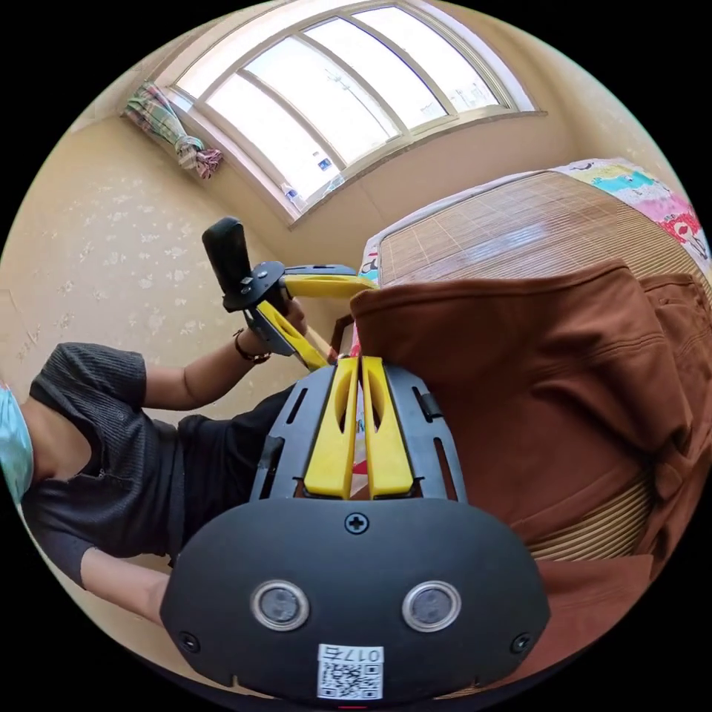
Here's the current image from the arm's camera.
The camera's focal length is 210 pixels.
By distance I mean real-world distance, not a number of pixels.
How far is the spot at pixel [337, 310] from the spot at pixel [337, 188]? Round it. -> 113cm
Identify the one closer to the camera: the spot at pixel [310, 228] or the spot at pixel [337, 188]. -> the spot at pixel [337, 188]
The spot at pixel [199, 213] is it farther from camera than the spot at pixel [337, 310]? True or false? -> false
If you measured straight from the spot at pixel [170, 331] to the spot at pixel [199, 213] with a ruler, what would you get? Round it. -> 96cm
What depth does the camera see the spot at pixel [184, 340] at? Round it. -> 82cm
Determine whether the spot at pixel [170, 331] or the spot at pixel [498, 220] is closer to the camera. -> the spot at pixel [498, 220]
